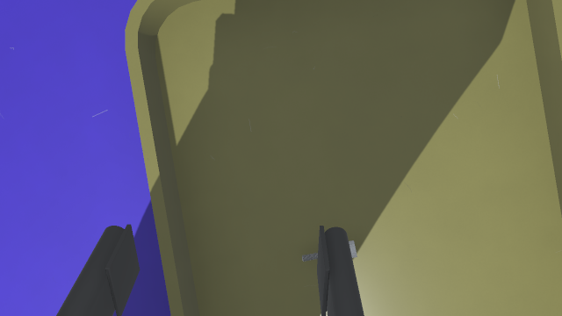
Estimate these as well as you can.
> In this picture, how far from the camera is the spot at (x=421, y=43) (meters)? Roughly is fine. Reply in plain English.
The spot at (x=421, y=43) appears at a camera distance of 0.25 meters.
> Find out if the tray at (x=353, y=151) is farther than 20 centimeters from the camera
Yes.
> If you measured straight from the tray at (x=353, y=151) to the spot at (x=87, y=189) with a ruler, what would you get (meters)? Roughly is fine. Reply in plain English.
Straight-line distance, the tray at (x=353, y=151) to the spot at (x=87, y=189): 0.17 meters.
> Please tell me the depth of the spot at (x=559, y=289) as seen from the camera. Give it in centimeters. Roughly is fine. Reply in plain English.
The distance from the camera to the spot at (x=559, y=289) is 24 centimeters.
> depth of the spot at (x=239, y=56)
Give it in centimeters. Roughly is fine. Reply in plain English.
The camera is separated from the spot at (x=239, y=56) by 26 centimeters.
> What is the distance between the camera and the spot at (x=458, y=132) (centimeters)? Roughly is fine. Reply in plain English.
From where the picture was taken, the spot at (x=458, y=132) is about 25 centimeters away.
